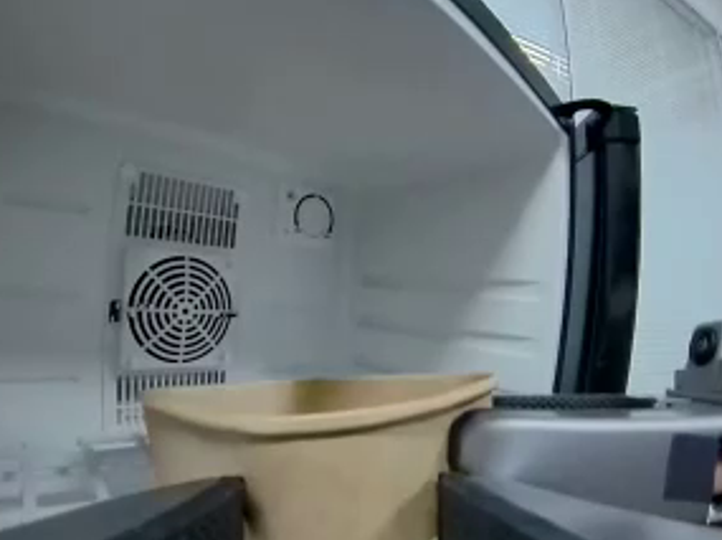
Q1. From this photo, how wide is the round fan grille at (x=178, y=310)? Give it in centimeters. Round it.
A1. About 8 centimeters.

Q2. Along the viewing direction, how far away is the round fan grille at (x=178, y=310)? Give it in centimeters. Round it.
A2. Close to 27 centimeters.

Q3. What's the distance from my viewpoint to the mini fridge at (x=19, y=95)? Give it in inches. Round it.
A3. Its depth is about 7 inches.

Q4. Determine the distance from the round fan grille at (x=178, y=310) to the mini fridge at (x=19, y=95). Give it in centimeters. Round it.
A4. Roughly 18 centimeters in a straight line.

